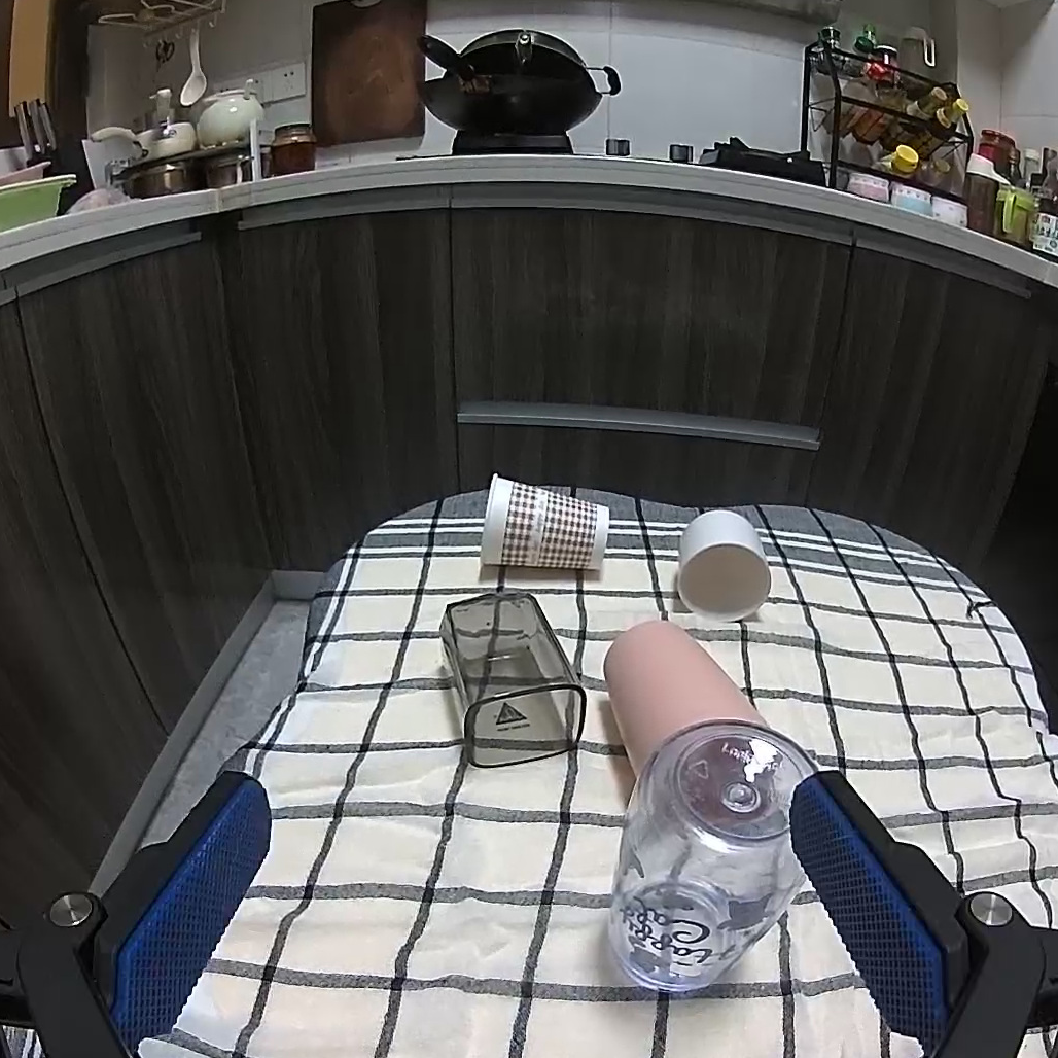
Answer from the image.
Rotate the picture 90 degrees anticlockwise: which edge, top or bottom, is the white cup at <724, 566> now closer to?
Answer: top
Plotting raw top-origin pixel (x, y) centers on a standard y-up chart, which point sits nearer the chart's bottom, the wok or the smoky square cup at <506, 692>?
Answer: the wok
To switch this shot from landscape to portrait, suppose you rotate it a quarter turn to the left, counterclockwise. Would the pink cup at <665, 686> then sit below or above the smoky square cup at <506, 692>?
Answer: above
If someone wrongly assumed the patterned paper cup at <542, 538> and the wok were equally far from the camera, would they overestimate or underestimate how big the patterned paper cup at <542, 538> is compared with the wok?
Answer: overestimate
To stop the wok from being pushed sideways into the white cup at <724, 566>, which side of the wok should a stopper go on, left or right, as the camera sees it?
Answer: right
Would sliding the smoky square cup at <506, 692> a little leftward in the image bring it nearer to the pink cup at <665, 686>?
Answer: no
